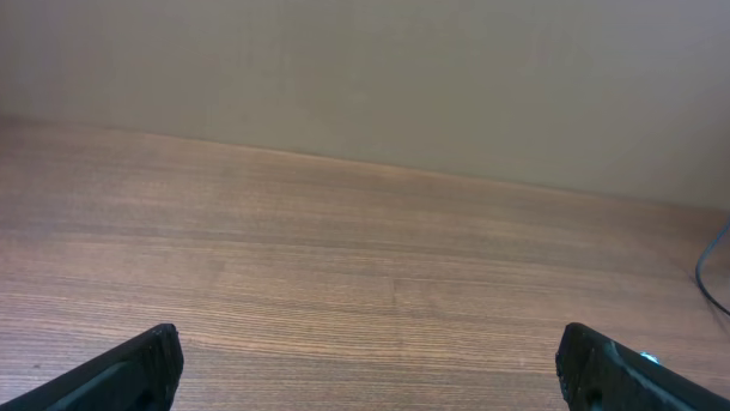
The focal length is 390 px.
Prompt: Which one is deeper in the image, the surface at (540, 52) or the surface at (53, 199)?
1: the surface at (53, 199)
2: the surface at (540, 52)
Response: 2

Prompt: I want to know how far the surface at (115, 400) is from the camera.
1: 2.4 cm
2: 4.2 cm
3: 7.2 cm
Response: 3

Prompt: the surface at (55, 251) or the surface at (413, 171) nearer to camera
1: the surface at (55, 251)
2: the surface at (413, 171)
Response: 1

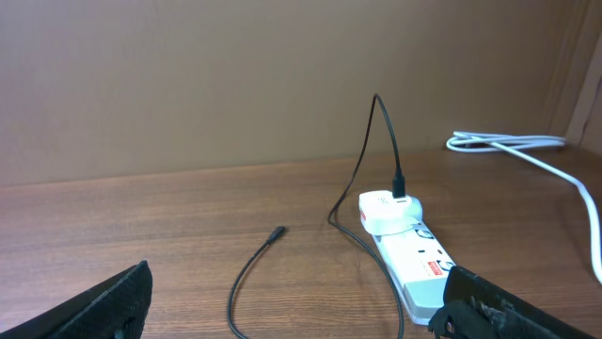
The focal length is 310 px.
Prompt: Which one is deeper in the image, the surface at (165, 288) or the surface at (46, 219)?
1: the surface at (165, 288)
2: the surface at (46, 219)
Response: 2

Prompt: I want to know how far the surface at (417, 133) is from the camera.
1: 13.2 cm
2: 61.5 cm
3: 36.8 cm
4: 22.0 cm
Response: 2

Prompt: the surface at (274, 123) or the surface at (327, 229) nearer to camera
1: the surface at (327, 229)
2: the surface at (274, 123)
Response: 1

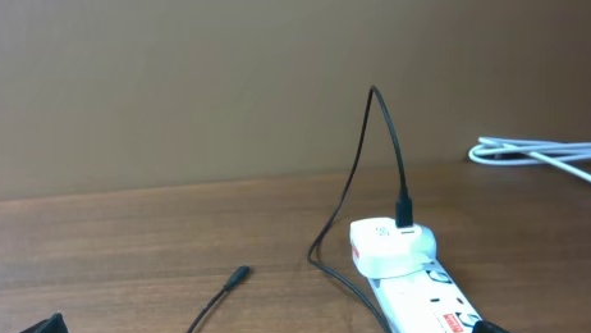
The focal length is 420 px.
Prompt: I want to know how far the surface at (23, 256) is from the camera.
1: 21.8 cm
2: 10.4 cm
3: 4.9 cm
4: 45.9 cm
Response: 4

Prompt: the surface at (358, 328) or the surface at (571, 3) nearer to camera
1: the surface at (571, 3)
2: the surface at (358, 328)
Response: 2

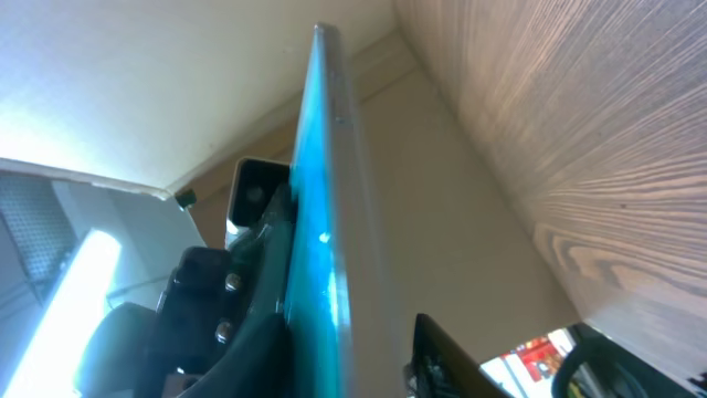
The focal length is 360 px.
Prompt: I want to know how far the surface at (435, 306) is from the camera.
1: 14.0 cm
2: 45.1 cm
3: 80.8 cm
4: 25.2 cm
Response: 3

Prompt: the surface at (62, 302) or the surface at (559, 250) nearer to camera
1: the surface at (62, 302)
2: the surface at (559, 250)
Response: 2

